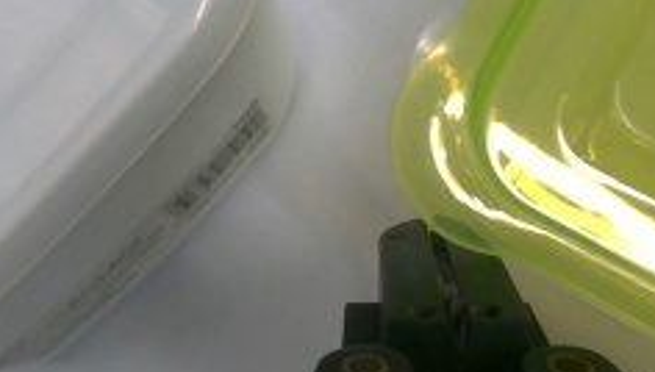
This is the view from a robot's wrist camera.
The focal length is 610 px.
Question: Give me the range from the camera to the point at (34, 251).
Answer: Approximately 3.3 in

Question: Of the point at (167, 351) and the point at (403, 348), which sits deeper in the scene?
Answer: The point at (167, 351)

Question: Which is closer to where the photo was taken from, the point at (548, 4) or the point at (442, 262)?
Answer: The point at (442, 262)

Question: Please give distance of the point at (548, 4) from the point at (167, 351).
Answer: Approximately 4.5 in

